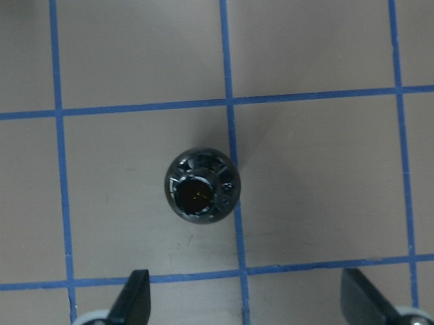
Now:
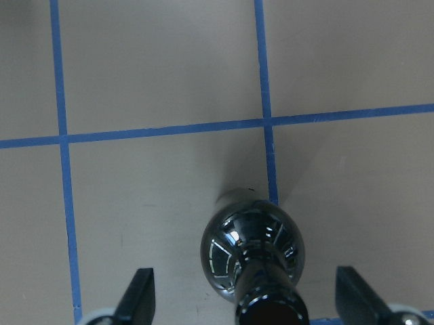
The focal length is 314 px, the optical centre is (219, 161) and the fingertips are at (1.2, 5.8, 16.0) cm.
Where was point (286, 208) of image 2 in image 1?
[244, 173]
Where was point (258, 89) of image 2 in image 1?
[222, 74]
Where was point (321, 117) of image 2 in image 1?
[273, 98]
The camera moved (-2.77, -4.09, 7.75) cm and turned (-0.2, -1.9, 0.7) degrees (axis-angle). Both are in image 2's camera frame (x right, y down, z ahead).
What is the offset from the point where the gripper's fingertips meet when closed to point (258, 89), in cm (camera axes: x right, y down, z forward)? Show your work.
Match in image 1: (222, 74)
Lens distortion: small
Corrected for the turn = (222, 74) rotated by (0.2, 1.9, -0.7) degrees = (231, 73)
Parallax in x = 231 − 258 = -27 px
Pixels from centre = 231 − 219 = 12 px
Depth = (focal length × move right − pixels from centre × move ahead) ÷ parallax = (314 × (-2.77) − 12 × 7.75) ÷ (-27) = (-869.78 − 93) ÷ (-27) = -962.78 ÷ (-27) = 35.7 cm
Right of the camera ≈ 4.3 cm
Down from the camera ≈ -8.3 cm
Offset = (right, down, depth) − fingertips = (4.3, -8.3, 35.7) − (1.2, 5.8, 16.0) = (3.1, -14.1, 19.7) cm
Between the fingers? no
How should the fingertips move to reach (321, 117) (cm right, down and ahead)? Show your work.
Match in image 1: (273, 98)
Lens distortion: small
Corrected for the turn = (273, 98) rotated by (0.2, 1.9, -0.7) degrees = (283, 96)
Parallax in x = 283 − 321 = -38 px
Pixels from centre = 283 − 219 = 64 px
Depth = (focal length × move right − pixels from centre × move ahead) ÷ parallax = (314 × (-2.77) − 64 × 7.75) ÷ (-38) = (-869.78 − 496) ÷ (-38) = -1365.78 ÷ (-38) = 35.9 cm
Right of the camera = (x − centre x) × depth ÷ focal length = (321 − 219) × 35.9 ÷ 314 = 11.7 cm
Down from the camera = (y − centre y) × depth ÷ focal length = (117 − 161) × 35.9 ÷ 314 = -5.0 cm
Offset = (right, down, depth) − fingertips = (11.7, -5.0, 35.9) − (1.2, 5.8, 16.0) = (10.5, -10.8, 19.9) cm
Between the fingers? no
